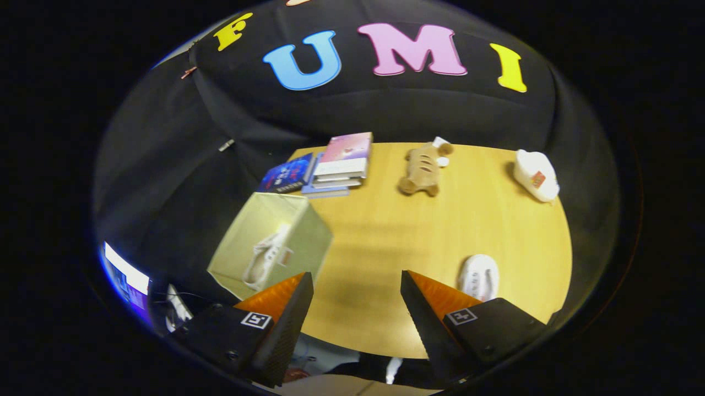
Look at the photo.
- Check: the plush toy at [421, 169] nearer than 100 cm to camera? Write 1 for yes and 0 for no.
- 1
- Estimate depth: the table at [385, 241]. In cm, please.
- 43.6 cm.
- closest to cam between the storage box at [310, 241] and pixel [362, 221]?
- The storage box at [310, 241].
